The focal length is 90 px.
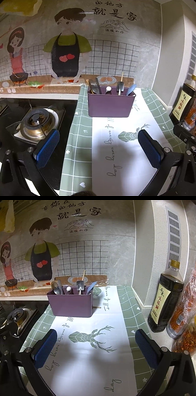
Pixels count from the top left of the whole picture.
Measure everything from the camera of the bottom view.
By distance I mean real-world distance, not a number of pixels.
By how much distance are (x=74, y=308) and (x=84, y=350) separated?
17.1 cm

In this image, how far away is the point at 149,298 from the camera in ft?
1.103

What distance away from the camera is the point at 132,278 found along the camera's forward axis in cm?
49.9

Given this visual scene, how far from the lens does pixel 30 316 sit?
36.2 cm

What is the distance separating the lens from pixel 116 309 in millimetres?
422

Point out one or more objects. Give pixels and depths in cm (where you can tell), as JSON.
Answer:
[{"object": "wooden stick", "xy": [97, 307], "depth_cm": 43.7}, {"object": "dark soy sauce bottle", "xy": [166, 298], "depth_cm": 22.8}, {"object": "yellow-lidded jar", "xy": [194, 334]}]

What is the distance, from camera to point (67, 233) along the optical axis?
0.379 metres

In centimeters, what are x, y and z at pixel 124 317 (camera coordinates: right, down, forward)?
(11.3, 8.2, 37.4)

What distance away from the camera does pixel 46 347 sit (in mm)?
71

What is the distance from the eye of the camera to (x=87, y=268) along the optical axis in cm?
48.2

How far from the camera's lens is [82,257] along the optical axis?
1.480 feet

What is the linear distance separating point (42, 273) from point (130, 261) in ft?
1.711

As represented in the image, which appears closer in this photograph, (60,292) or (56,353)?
(56,353)

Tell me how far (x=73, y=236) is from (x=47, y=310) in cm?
40.1

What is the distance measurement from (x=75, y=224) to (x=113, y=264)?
0.965ft

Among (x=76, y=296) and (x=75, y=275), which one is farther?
(x=75, y=275)

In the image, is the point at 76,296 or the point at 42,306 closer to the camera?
the point at 76,296

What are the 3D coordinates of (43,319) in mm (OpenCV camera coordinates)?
(-239, 91, 352)
